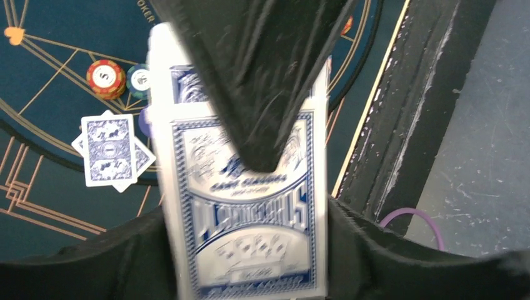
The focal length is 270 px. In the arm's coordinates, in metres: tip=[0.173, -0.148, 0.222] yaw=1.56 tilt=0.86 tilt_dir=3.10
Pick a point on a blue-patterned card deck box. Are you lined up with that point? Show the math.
Blue-patterned card deck box: at (244, 219)
Going straight down, the gripper lands at: (254, 196)
Offset right in the image ≈ -0.003 m
Offset up in the image ≈ 0.000 m
Image right, in the arm's axes = (cos(yaw), sin(yaw)) = (cos(1.56), sin(1.56)) = (0.011, 1.000)
Image up, in the arm's axes = (-sin(yaw), cos(yaw)) = (-1.000, 0.011)
Move = offset right × image right + offset up × image up = -0.003 × (0.011, 1.000) + 0.000 × (-1.000, 0.011) = (0.000, -0.003) m
New position = tip + move = (0.173, -0.148) + (0.000, -0.003) = (0.173, -0.151) m
Distance to move = √(0.000² + (-0.003)²) = 0.003 m
Lined up (within 0.02 m)? 0.003 < 0.02, so yes
